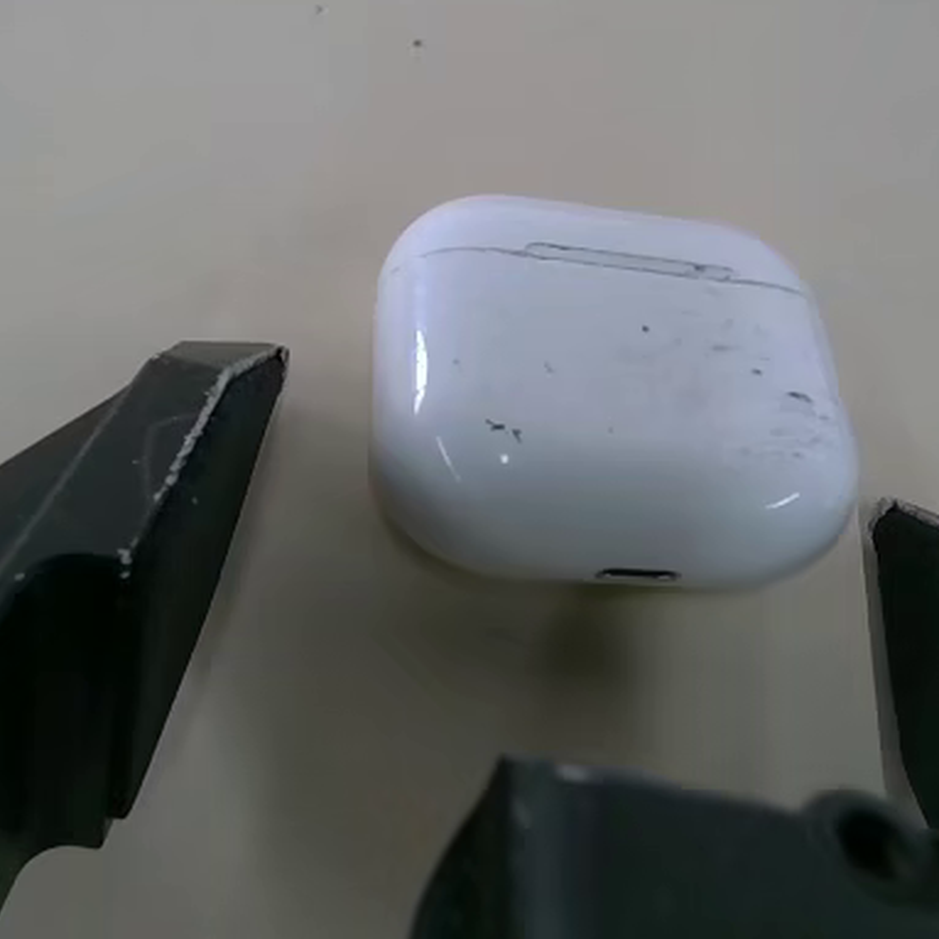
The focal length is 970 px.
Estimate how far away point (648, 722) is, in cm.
9.8
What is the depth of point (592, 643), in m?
0.100
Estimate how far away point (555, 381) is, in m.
0.091
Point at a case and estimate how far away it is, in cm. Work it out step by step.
Location: (599, 400)
Edges: (373, 380), (845, 407)
Span in pixels = sqrt((845 - 373)**2 + (407 - 380)**2) = 473 px
Physical span ~ 4.6 cm
Distance from the camera = focal length * physical span / span in pixels = 970 * 4.6 / 473 = 9.4 cm
